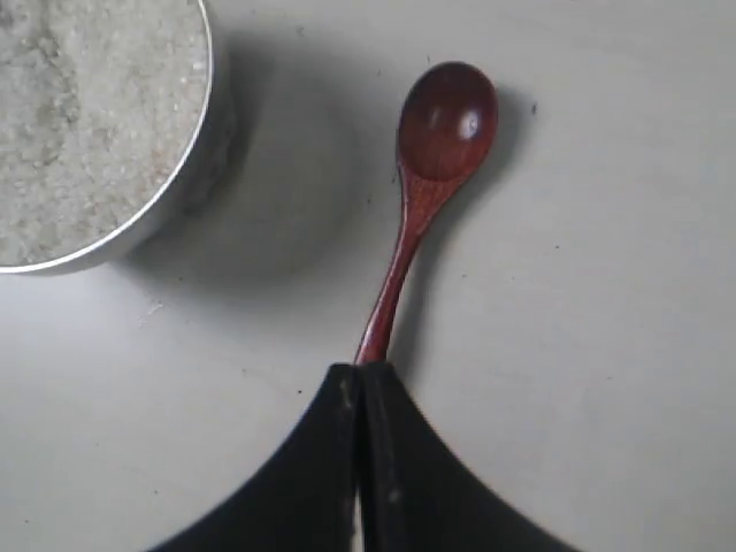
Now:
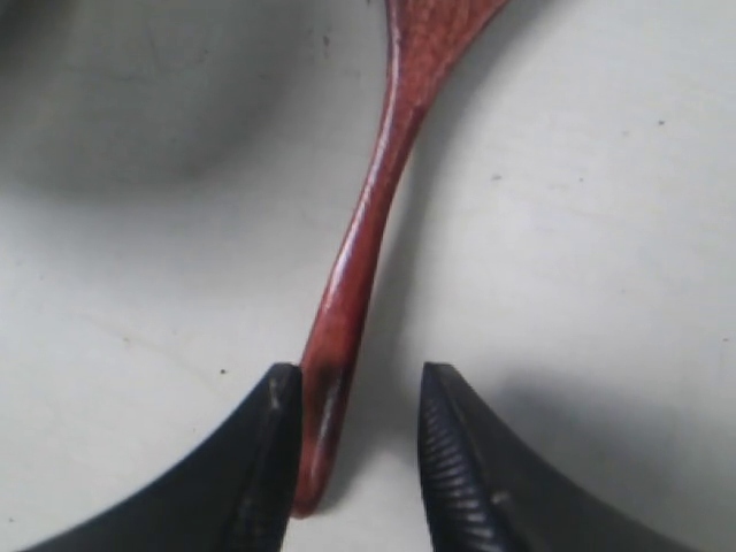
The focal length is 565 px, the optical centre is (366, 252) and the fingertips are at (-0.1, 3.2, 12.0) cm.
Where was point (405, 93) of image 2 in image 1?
[410, 227]
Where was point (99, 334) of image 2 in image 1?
[230, 367]
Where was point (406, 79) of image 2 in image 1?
[411, 220]
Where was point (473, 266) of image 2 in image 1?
[450, 330]
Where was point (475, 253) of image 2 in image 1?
[452, 322]
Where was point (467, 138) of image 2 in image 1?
[446, 254]
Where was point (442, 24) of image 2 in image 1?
[429, 194]
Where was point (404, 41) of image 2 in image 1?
[409, 202]
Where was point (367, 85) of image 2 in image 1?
[390, 224]
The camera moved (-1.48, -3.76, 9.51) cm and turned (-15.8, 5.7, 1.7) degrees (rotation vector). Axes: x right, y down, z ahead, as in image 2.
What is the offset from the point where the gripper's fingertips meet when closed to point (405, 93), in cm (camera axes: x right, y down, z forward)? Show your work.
Match in image 1: (410, 227)
Lens distortion: small
Without the rotation = (410, 227) rotated by (15.8, -5.7, -1.7) degrees = (351, 64)
Disparity in x = 351 - 405 = -54 px
Pixels from centre = 351 - 366 = -15 px
Depth = (focal length × move right - pixels from centre × move ahead) / disparity = (565 × (-1.48) - (-15) × 9.51) / (-54) = (-836.2 - (-142.65)) / (-54) = -693.55 / (-54) = 12.8 cm
Right of the camera = (x - centre x) × depth / focal length = (405 - 366) × 12.8 / 565 = 0.9 cm
Down from the camera = (y - centre y) × depth / focal length = (93 - 252) × 12.8 / 565 = -3.6 cm
Offset = (right, down, depth) - fingertips = (0.9, -3.6, 12.8) - (-0.1, 3.2, 12.0) = (1.0, -6.8, 0.8) cm
Would the fingertips close on that exact spot? no
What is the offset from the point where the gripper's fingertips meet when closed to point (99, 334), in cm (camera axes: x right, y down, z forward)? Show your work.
Match in image 1: (230, 367)
Lens distortion: small
Without the rotation = (230, 367) rotated by (15.8, -5.7, -1.7) degrees = (173, 215)
Disparity in y = 215 - 334 = -119 px
Pixels from centre = 215 - 252 = -37 px
Depth = (focal length × move down - pixels from centre × move ahead) / disparity = (565 × (-3.76) - (-37) × 9.51) / (-119) = (-2124.4 - (-351.87)) / (-119) = -1772.53 / (-119) = 14.9 cm
Right of the camera = (x - centre x) × depth / focal length = (99 - 366) × 14.9 / 565 = -7.0 cm
Down from the camera = (y - centre y) × depth / focal length = (334 - 252) × 14.9 / 565 = 2.2 cm
Offset = (right, down, depth) - fingertips = (-7.0, 2.2, 14.9) - (-0.1, 3.2, 12.0) = (-6.9, -1.0, 2.9) cm
Would the fingertips close on that exact spot? no
